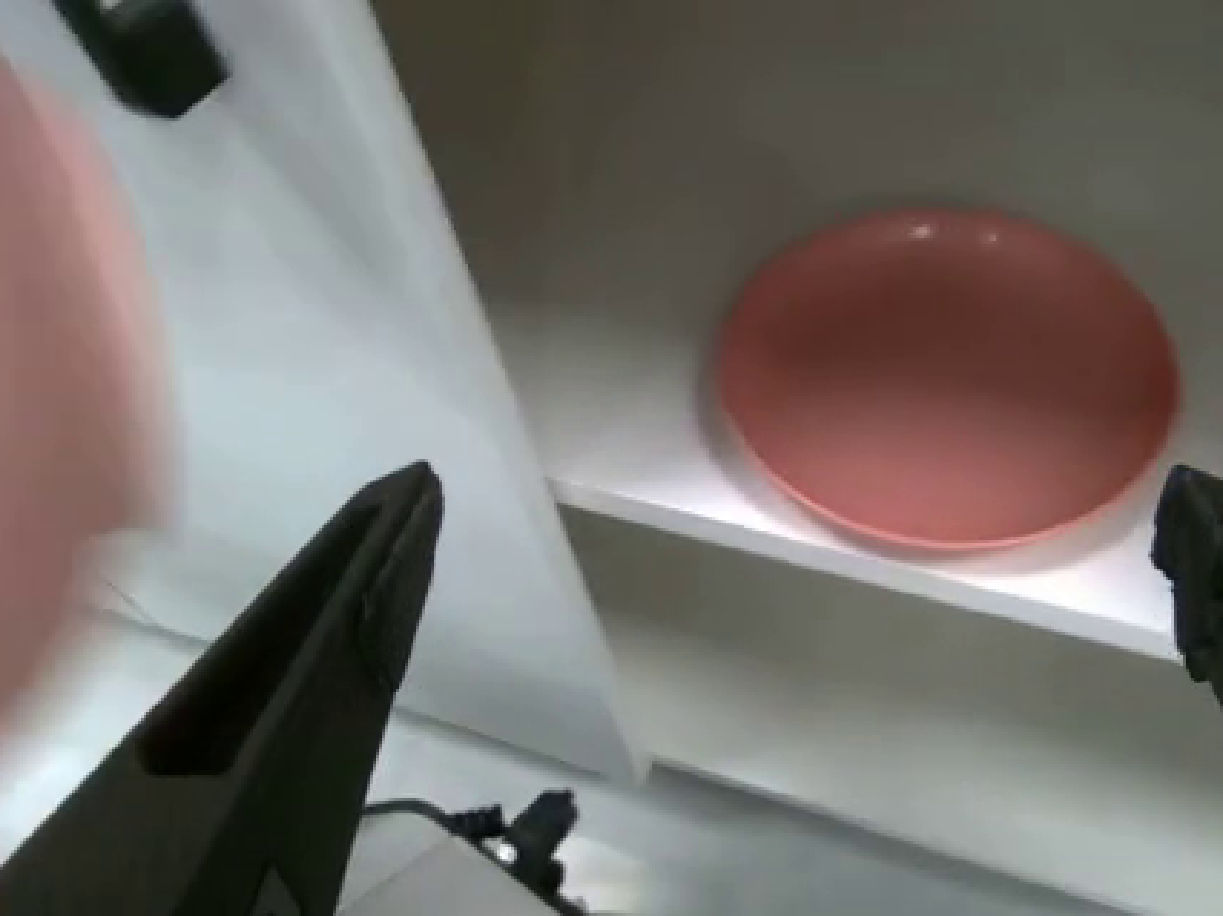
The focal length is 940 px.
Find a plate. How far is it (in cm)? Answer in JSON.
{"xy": [943, 374], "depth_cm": 33.8}
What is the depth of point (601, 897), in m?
0.643
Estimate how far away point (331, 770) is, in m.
0.090
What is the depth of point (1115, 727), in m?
0.546
